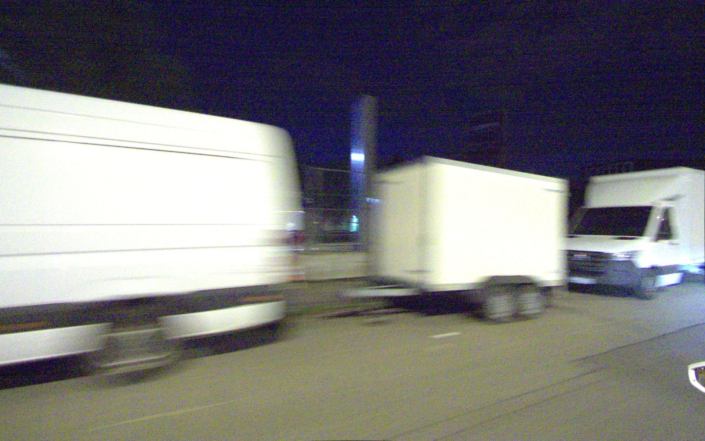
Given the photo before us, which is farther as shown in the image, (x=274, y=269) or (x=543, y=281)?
(x=543, y=281)

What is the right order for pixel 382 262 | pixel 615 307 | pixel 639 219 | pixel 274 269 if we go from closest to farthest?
pixel 274 269 → pixel 382 262 → pixel 615 307 → pixel 639 219

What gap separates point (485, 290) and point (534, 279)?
1.05 meters

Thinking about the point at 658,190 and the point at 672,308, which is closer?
the point at 672,308

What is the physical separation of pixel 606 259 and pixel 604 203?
200cm

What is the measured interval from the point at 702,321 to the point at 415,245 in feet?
16.9

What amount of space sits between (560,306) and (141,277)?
7.26m

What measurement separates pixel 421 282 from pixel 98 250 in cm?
398

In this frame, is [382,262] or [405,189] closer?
[405,189]

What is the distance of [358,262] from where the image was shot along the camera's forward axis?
9.12 meters

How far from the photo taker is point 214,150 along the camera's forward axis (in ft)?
12.5

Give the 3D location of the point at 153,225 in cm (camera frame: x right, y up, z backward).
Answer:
(-193, -2, -345)

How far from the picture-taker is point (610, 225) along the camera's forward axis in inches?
389

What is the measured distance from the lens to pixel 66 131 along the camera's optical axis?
10.5ft

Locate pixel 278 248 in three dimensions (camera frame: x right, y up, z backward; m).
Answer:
(-0.86, -0.28, -4.07)

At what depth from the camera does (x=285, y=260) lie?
4.04m

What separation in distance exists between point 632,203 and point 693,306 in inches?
100

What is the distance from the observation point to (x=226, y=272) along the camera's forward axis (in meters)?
3.73

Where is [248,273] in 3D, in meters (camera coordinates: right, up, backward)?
(-1.15, -0.52, -3.88)

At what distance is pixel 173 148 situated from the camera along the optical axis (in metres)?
3.60

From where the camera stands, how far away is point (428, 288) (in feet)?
17.3

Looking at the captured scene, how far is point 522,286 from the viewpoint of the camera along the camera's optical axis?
19.7 ft

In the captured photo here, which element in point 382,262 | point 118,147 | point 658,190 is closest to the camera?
point 118,147
